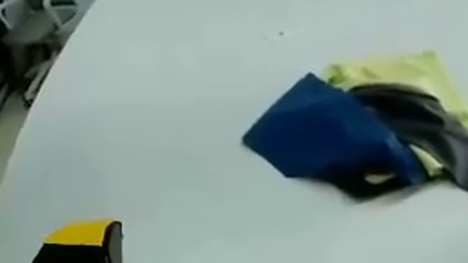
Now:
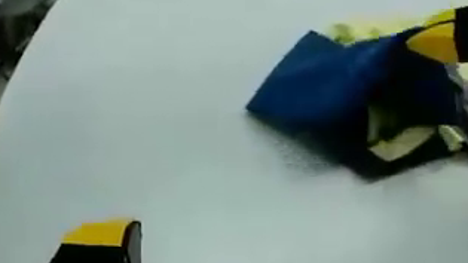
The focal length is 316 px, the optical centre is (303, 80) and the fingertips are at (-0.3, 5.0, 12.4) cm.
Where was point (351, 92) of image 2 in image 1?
[340, 127]
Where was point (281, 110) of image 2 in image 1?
[276, 142]
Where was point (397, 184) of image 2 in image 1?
[381, 206]
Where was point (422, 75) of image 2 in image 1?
[406, 109]
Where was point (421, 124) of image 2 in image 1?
[403, 152]
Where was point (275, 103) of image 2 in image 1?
[270, 136]
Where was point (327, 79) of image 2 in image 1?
[320, 115]
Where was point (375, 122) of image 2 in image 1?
[361, 152]
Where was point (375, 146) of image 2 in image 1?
[361, 172]
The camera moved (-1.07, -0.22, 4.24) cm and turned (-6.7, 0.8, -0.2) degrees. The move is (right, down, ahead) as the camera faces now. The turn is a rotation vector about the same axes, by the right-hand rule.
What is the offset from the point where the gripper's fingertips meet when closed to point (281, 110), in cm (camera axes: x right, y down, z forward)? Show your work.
Match in image 1: (276, 142)
Lens distortion: small
Corrected for the turn = (276, 142) rotated by (6.7, -0.8, 0.2) degrees = (272, 104)
Disparity in x = 272 - 281 = -9 px, too small to triangulate
Depth ≈ 29.8 cm
Right of the camera = (x - centre x) * depth / focal length = (281 - 303) * 29.8 / 316 = -2.1 cm
Down from the camera = (y - centre y) * depth / focal length = (110 - 80) * 29.8 / 316 = 2.8 cm
Offset = (right, down, depth) - fingertips = (-2.1, 2.8, 29.8) - (-0.3, 5.0, 12.4) = (-1.8, -2.2, 17.4) cm
Between the fingers? no
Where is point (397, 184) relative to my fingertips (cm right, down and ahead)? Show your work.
Match in image 1: (381, 206)
Lens distortion: noticeable, but triangulation still works here
Corrected for the turn = (381, 206) rotated by (6.7, -0.8, 0.2) degrees = (373, 165)
Disparity in x = 373 - 397 = -24 px
Pixels from centre = 373 - 303 = 70 px
Depth = (focal length * move right - pixels from centre * move ahead) / disparity = (316 * (-1.07) - 70 * 4.24) / (-24) = (-338.12 - 296.8) / (-24) = -634.92 / (-24) = 26.5 cm
Right of the camera ≈ 8.5 cm
Down from the camera ≈ 9.4 cm
Offset = (right, down, depth) - fingertips = (8.5, 9.4, 26.5) - (-0.3, 5.0, 12.4) = (8.8, 4.4, 14.1) cm
Between the fingers? no
